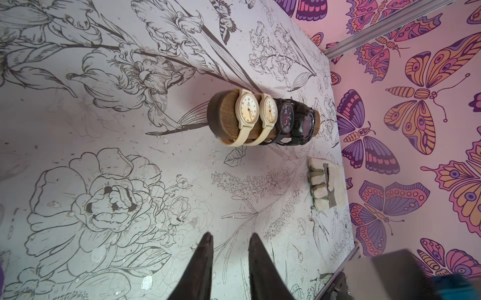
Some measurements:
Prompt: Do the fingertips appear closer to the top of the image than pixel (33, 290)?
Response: Yes.

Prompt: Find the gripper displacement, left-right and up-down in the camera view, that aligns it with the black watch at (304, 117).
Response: Approximately 10.5 cm to the right and 1.4 cm up.

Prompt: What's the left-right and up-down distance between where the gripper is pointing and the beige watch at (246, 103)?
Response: Approximately 1.4 cm to the right and 4.6 cm up.

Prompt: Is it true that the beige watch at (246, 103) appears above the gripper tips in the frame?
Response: Yes.

